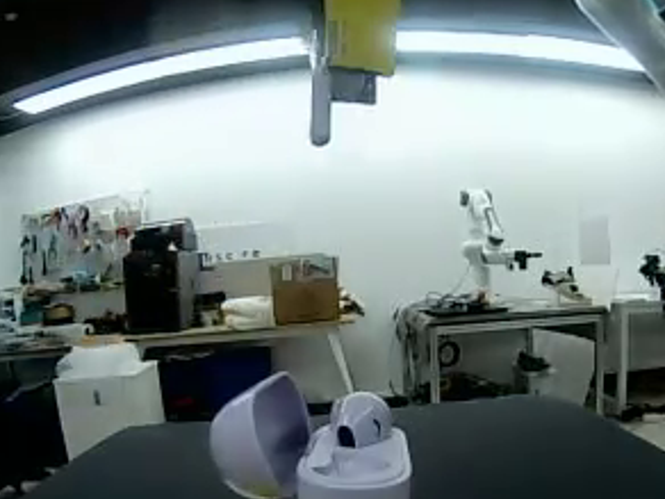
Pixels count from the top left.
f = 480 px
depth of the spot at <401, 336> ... 2.91 metres
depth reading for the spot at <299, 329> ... 2.44 metres
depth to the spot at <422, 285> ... 3.11 metres
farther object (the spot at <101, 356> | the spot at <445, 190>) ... The spot at <445, 190>
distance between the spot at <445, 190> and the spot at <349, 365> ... 1.34 metres
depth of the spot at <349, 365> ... 3.08 metres
